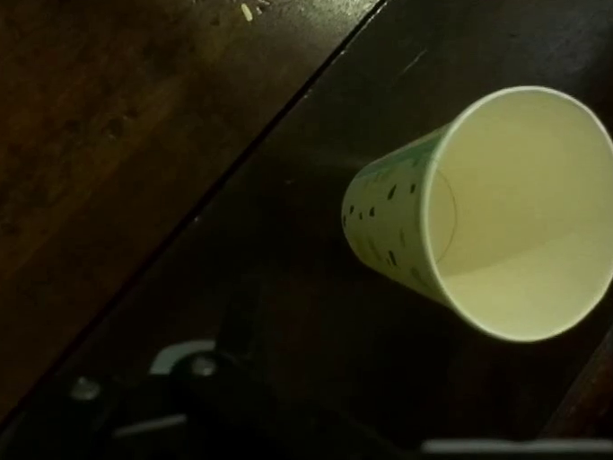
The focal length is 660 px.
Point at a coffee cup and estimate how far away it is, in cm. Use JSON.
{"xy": [529, 208], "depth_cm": 28.6}
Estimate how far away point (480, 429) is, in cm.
35.6
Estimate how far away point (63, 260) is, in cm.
28.9
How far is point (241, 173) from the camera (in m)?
0.31
